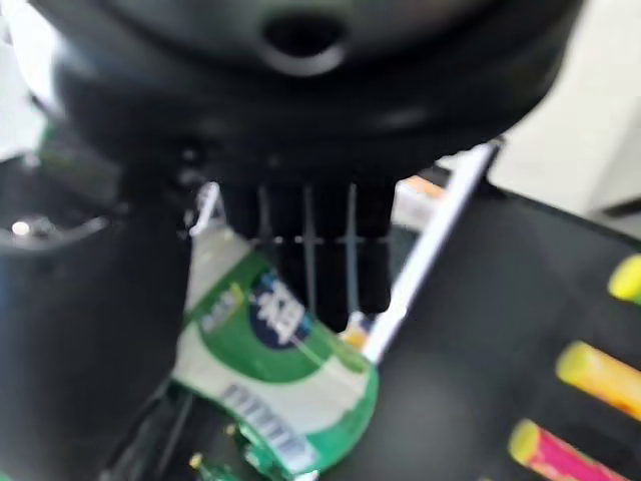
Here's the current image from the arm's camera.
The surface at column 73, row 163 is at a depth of 2.1 in.
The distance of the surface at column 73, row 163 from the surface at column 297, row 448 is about 3.2 in.
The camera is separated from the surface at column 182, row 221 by 2.6 in.
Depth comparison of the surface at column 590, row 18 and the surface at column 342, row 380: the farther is the surface at column 590, row 18.
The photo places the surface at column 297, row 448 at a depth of 3.2 in.
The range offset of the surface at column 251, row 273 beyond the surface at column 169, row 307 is 1.1 in.
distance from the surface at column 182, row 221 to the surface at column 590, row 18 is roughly 36.5 in
